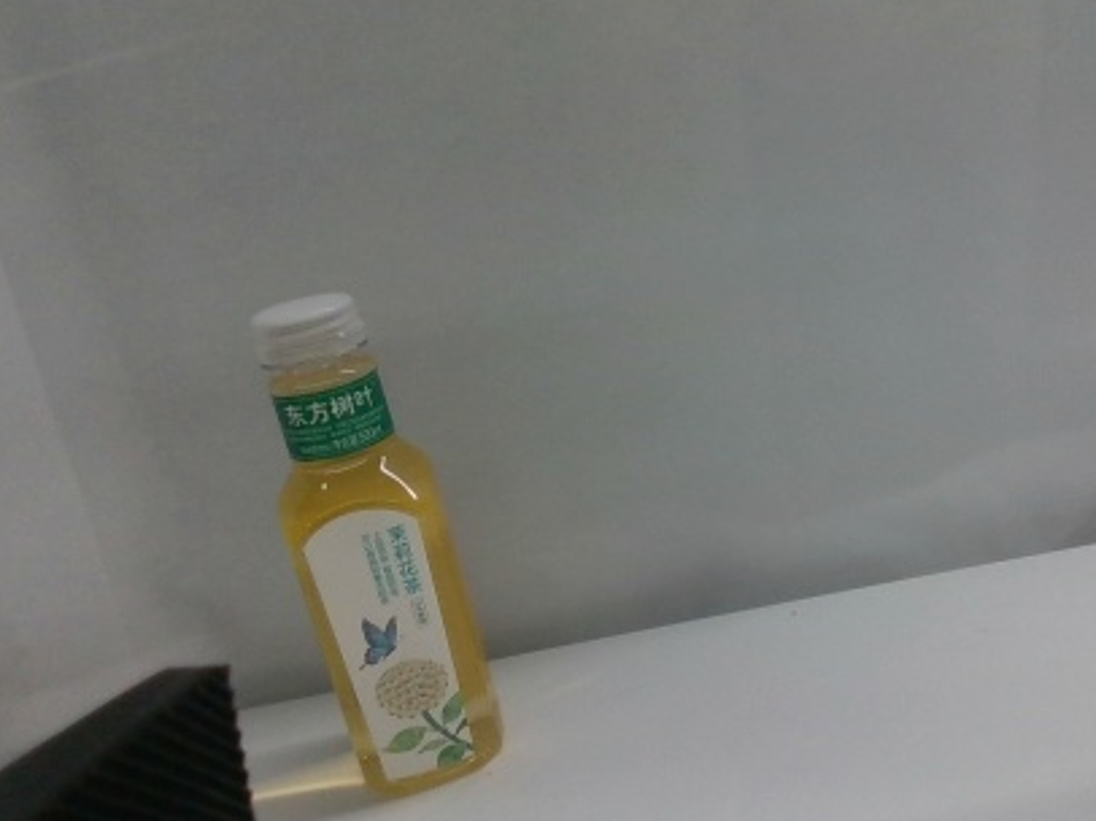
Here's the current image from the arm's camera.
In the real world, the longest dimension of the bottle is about 213 millimeters.
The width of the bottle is 59 millimeters.
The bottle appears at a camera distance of 484 millimeters.
